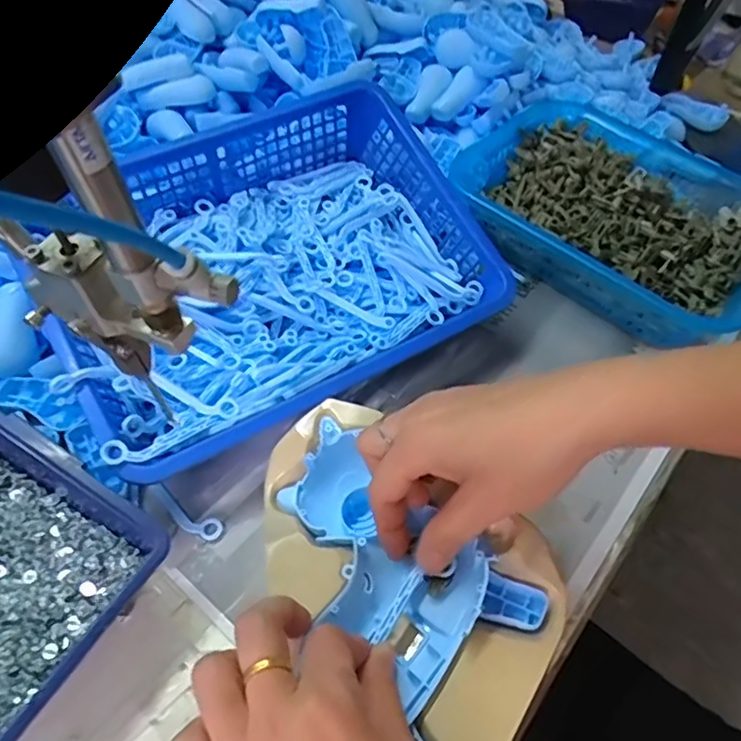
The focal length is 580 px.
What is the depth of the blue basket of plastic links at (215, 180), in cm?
40.8
